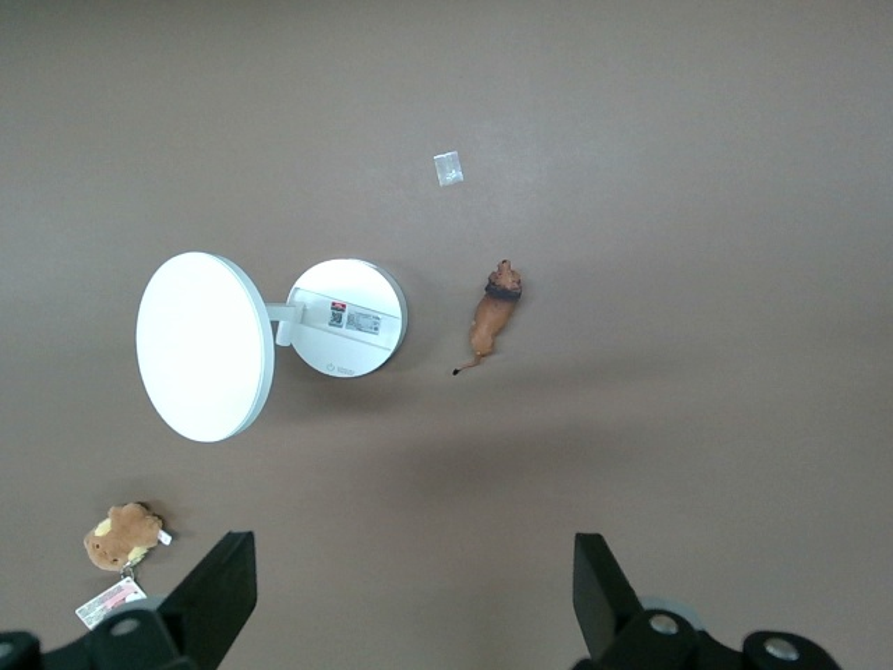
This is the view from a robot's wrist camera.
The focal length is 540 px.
From the image, the width of the brown plush @ (x=119, y=543) is estimated at 2.3 in.
The segment joining the tag @ (x=116, y=593) and the brown plush @ (x=119, y=543) has a length of 3.5 in.
A ruler laid along the brown plush @ (x=119, y=543) would read about 3.2 in.
Judging by eye, the tag @ (x=116, y=593) is 25.0 in from the camera.
